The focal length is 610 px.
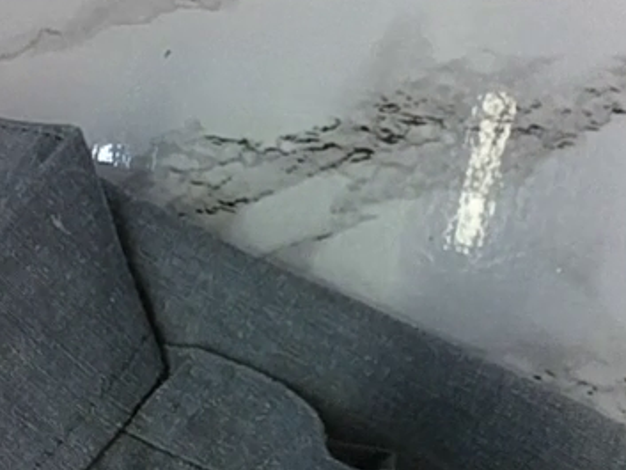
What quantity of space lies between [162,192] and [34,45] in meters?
0.06

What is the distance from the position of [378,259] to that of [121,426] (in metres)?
0.06

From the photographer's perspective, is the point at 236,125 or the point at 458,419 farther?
the point at 236,125

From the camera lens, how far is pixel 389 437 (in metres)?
0.11

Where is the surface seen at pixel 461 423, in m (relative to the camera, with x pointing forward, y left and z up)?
(0.105, -0.027, -0.034)

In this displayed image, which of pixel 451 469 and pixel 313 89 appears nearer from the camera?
pixel 451 469

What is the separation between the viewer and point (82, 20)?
0.15 meters

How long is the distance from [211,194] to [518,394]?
0.07 metres

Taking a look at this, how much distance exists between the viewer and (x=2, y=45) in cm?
15.3

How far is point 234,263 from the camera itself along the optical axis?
118 mm

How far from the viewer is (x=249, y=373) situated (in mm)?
113

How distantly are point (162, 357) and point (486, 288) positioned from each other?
66 millimetres

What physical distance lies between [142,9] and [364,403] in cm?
10.6

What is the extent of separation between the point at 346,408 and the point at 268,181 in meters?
0.05

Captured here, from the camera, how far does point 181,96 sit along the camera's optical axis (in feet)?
0.44

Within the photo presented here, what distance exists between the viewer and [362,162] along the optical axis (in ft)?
0.40

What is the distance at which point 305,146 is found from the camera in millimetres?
127

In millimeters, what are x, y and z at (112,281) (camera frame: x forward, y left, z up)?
(121, 41, -9)

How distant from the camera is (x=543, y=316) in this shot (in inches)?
4.38

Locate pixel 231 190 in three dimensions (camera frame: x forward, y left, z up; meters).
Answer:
(0.130, 0.017, 0.009)
